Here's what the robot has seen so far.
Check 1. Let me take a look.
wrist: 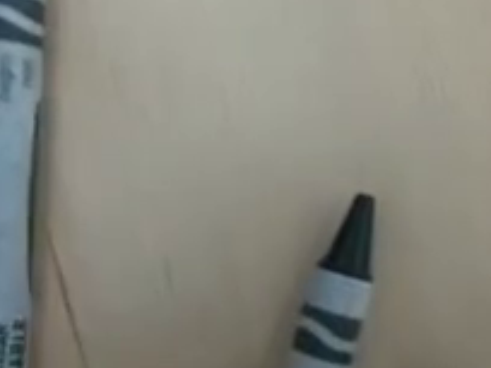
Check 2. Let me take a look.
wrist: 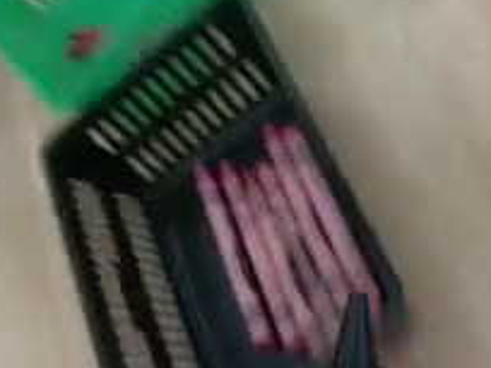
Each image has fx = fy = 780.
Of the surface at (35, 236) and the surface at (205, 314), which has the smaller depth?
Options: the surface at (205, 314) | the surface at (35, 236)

the surface at (205, 314)

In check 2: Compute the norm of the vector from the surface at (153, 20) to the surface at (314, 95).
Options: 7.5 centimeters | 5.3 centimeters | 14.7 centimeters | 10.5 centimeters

7.5 centimeters

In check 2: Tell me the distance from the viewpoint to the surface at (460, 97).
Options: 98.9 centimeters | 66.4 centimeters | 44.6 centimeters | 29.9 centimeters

29.9 centimeters

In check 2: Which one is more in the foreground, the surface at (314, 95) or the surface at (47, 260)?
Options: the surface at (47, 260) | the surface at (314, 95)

the surface at (314, 95)

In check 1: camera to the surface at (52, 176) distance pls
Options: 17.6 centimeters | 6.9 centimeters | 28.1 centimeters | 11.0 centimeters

11.0 centimeters

